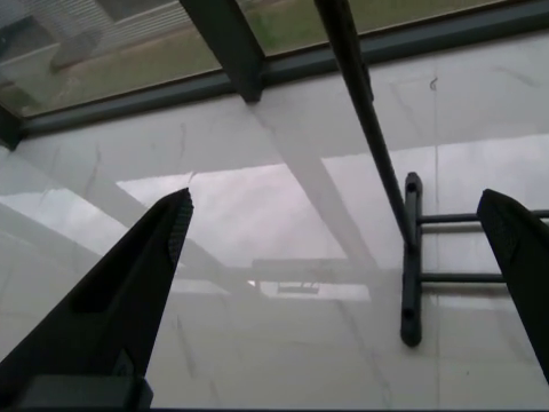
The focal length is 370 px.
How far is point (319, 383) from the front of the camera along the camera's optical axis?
2.408 feet

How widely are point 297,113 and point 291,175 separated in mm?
223

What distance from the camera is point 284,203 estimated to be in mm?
997

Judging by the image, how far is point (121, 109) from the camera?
59.81 inches

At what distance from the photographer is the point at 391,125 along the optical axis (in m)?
0.946

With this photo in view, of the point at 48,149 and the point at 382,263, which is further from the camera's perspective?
the point at 48,149

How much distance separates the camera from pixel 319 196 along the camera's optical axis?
3.130ft

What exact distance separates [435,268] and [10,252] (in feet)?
4.722

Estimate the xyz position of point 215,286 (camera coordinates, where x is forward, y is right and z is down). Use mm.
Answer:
(964, -149, 205)

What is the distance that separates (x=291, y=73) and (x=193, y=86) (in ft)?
1.239

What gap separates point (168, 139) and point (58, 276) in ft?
1.866

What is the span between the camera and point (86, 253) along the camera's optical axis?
1.230 metres

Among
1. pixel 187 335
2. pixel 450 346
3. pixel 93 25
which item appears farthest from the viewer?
pixel 93 25

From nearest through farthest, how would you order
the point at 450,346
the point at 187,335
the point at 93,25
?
the point at 450,346
the point at 187,335
the point at 93,25

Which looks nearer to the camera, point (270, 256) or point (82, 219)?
point (270, 256)

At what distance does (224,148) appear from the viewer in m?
1.198

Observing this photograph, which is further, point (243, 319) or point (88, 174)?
point (88, 174)

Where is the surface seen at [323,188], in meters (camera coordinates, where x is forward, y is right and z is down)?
(0.961, 0.126, -0.046)

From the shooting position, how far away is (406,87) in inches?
38.81

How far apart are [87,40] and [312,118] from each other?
860mm

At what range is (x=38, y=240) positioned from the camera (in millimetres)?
1370

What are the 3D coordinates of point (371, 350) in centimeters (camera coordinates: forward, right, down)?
(71.8, 18.9, 28.4)

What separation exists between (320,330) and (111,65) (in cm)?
121.9
